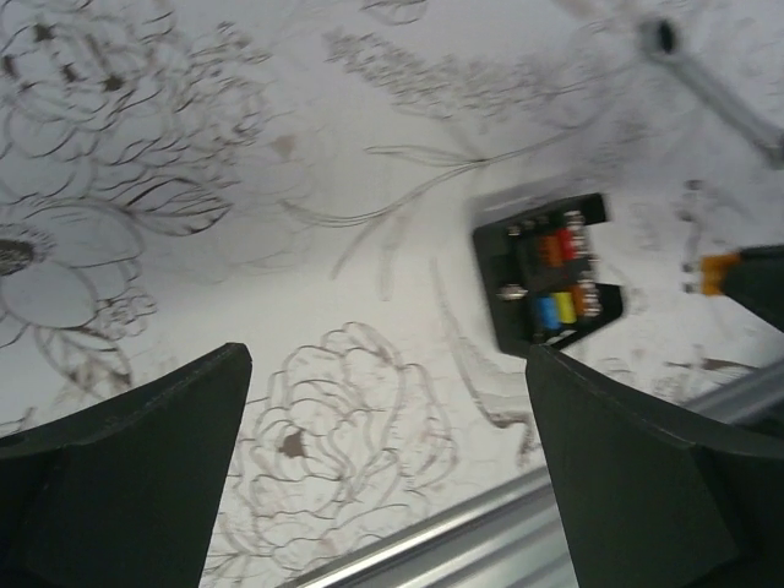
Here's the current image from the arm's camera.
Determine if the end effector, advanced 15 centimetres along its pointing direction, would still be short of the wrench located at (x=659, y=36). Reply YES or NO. YES
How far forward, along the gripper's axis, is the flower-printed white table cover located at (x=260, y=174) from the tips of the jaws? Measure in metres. 0.116 metres
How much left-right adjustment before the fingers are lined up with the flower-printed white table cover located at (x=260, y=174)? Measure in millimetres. 59 millimetres to the left
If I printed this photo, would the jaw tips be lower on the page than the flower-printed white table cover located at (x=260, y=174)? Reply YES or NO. YES
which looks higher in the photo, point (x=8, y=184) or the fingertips Point (x=8, y=184)
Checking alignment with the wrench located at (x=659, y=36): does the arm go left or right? Right
